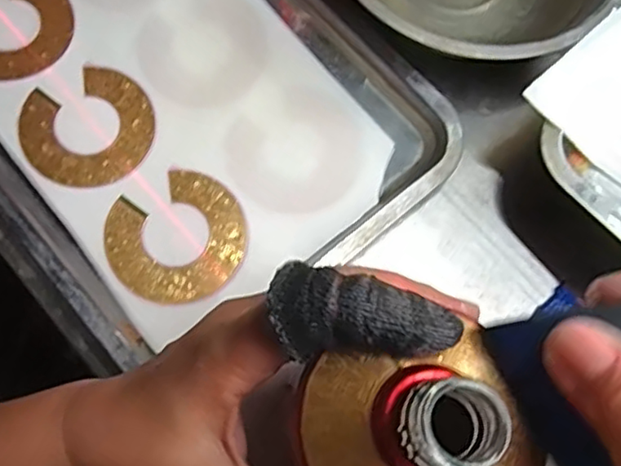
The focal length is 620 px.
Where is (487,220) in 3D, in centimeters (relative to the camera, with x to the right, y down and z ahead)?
(11.2, -0.7, 40.8)

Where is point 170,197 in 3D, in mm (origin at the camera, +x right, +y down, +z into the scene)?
(-88, -22, 382)

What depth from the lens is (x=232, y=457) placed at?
0.678 ft

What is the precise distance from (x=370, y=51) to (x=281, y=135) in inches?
3.17

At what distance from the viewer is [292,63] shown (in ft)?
1.384

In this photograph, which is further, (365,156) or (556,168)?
(365,156)

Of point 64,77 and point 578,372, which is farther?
point 64,77

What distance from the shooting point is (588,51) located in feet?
1.212

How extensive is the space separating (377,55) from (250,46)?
0.279 feet

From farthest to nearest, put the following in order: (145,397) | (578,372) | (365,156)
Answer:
(365,156) > (145,397) > (578,372)

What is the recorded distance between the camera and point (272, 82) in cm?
41.6

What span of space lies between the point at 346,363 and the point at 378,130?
243 millimetres

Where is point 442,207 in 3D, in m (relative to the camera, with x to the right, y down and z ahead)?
(0.083, -0.016, 0.405)

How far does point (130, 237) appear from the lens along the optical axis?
1.209ft

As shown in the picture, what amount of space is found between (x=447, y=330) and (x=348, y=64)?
277mm

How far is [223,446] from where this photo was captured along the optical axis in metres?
0.208

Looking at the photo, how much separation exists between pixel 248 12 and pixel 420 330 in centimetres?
31.2

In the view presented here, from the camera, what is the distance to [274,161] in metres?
0.398

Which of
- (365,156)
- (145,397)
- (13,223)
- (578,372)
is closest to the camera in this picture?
(578,372)

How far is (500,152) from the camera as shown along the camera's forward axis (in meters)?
0.427

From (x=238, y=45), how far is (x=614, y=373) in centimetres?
32.9

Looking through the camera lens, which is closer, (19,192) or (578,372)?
(578,372)

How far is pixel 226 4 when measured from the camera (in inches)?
16.84
